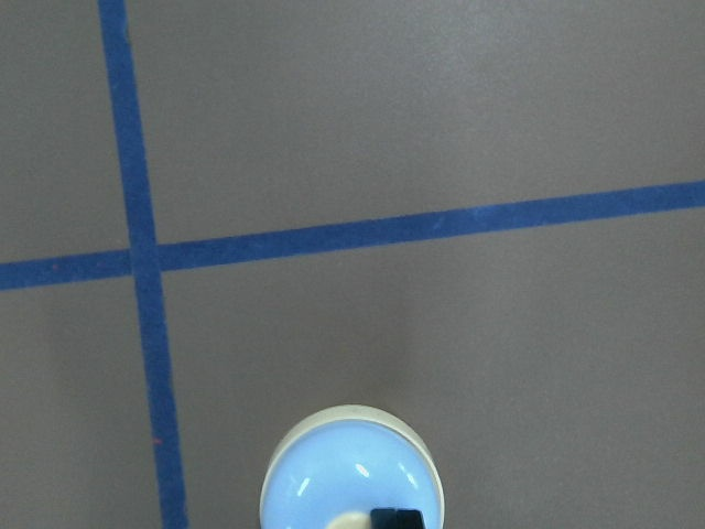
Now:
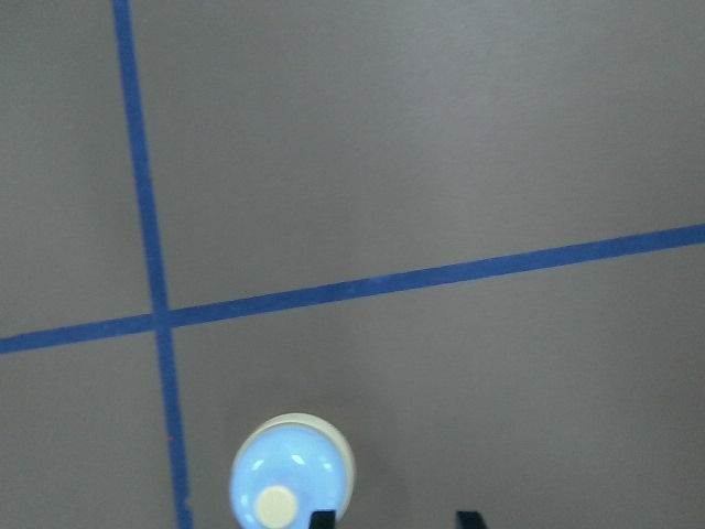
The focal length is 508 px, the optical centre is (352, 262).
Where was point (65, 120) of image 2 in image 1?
out of view
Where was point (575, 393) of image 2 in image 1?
out of view
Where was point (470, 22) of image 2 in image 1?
out of view
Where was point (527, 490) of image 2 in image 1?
out of view
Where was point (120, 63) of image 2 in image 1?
out of view
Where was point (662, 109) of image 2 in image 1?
out of view
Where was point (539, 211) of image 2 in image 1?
out of view
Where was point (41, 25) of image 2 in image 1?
out of view
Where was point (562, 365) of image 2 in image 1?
out of view
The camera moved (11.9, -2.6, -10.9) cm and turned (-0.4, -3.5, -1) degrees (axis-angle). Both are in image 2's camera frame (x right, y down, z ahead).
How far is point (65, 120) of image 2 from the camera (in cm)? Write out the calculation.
In image 1: out of view, so can't triangulate
Estimated depth: about 31.5 cm
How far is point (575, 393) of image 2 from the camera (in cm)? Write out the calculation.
In image 1: out of view, so can't triangulate
Estimated depth: about 29.5 cm
